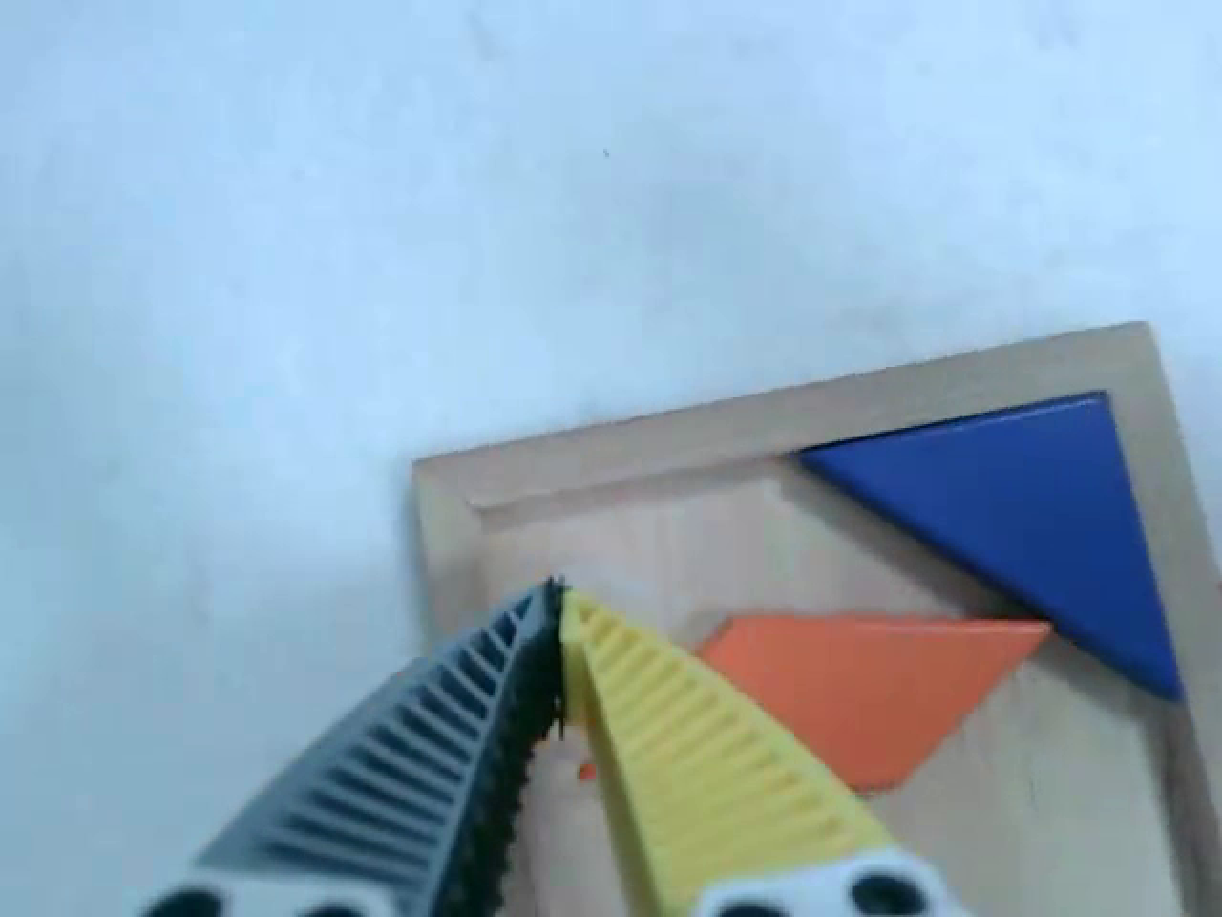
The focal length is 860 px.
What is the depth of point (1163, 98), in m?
0.147
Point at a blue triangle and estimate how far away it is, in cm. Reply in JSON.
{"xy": [1020, 501], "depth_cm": 13.3}
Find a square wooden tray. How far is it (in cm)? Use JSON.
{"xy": [762, 411], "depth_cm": 13.9}
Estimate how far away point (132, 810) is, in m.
0.145
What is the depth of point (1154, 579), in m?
0.131
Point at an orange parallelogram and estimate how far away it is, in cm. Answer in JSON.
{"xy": [881, 684], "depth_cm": 13.3}
